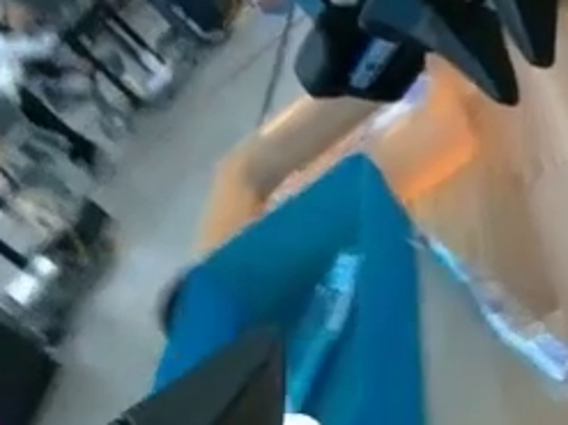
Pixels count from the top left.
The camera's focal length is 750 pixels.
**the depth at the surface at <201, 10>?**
About 5.95 metres.

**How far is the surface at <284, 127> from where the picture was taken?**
About 0.77 metres.

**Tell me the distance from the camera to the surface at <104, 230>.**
About 4.90 metres.

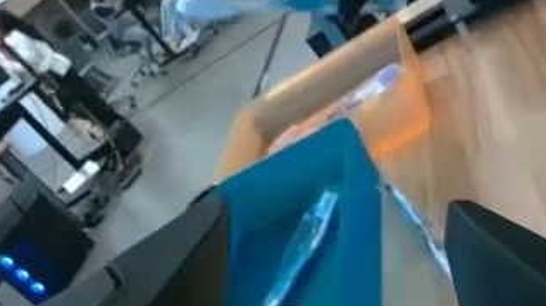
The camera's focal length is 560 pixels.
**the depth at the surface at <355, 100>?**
About 0.67 metres.

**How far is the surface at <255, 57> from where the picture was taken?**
About 4.79 metres.

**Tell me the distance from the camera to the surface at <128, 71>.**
About 5.63 metres.

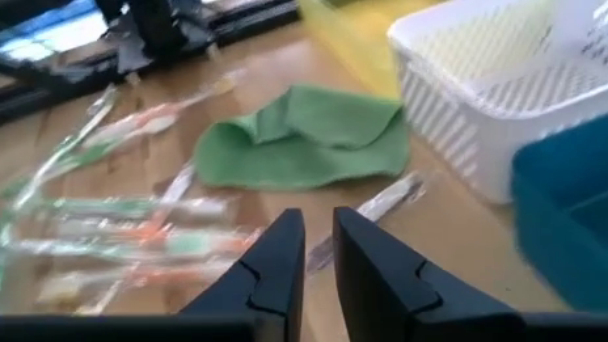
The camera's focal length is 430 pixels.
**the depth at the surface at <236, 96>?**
About 0.45 metres.

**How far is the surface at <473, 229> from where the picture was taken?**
About 0.28 metres.

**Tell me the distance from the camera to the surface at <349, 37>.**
About 0.40 metres.

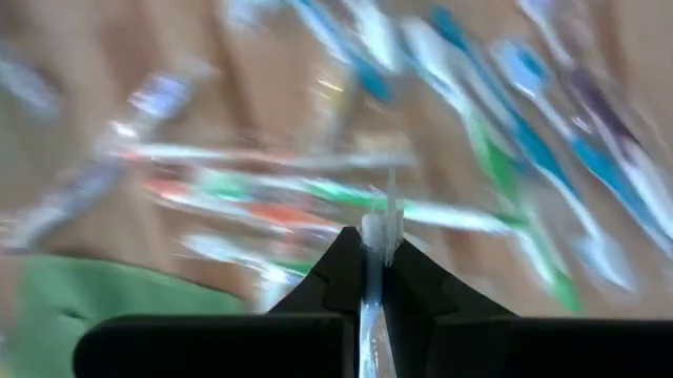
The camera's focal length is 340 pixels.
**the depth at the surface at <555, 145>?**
About 0.19 metres.

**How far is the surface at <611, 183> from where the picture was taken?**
About 0.18 metres.

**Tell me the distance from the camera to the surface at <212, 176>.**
About 0.21 metres.

